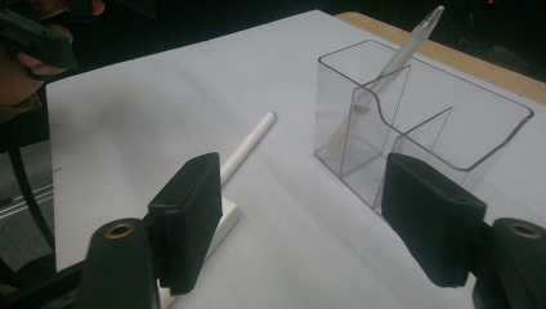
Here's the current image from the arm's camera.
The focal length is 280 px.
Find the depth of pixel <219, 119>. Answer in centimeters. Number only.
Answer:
33.2
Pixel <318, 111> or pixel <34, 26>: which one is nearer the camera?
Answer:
pixel <34, 26>
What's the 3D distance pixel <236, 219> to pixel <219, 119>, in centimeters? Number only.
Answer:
14.7
